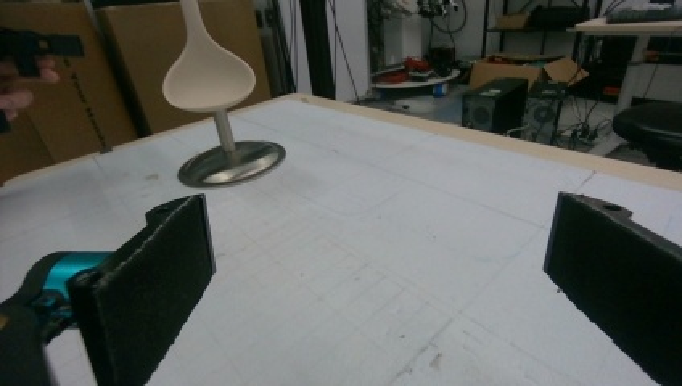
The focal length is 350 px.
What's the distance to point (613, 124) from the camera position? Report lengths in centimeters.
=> Point (613, 124) sits about 102.9 centimeters away.
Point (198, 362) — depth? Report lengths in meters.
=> Point (198, 362) sits about 0.216 meters away.
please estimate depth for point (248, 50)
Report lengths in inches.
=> Roughly 77.5 inches.
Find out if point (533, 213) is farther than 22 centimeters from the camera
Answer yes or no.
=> Yes
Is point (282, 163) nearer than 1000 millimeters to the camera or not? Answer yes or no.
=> Yes
